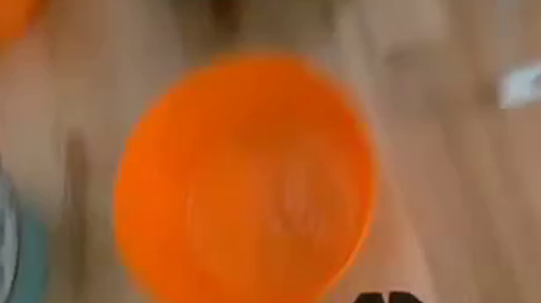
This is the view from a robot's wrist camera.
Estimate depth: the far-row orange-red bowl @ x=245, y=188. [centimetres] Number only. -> 29.4
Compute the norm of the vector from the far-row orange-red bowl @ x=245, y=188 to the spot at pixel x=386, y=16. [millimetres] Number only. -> 112
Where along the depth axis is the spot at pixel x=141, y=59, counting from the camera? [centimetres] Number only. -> 34.5
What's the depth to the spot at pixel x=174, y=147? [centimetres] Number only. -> 28.8
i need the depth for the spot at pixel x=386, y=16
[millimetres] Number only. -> 297
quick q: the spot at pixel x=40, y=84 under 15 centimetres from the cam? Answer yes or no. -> no
